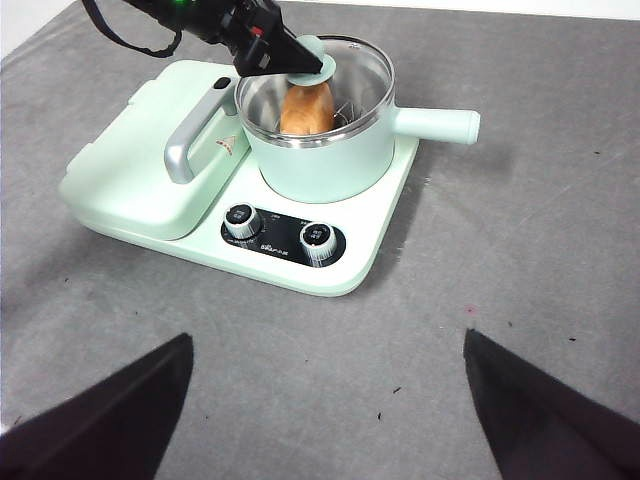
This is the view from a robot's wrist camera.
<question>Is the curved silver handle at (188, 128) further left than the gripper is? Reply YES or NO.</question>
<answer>YES</answer>
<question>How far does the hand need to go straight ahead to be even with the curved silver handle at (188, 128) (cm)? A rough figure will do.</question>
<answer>37cm along the approach axis.</answer>
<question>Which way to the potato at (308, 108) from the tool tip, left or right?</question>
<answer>The answer is left.</answer>
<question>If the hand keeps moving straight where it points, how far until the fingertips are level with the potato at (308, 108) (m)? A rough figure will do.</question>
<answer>0.34m.</answer>
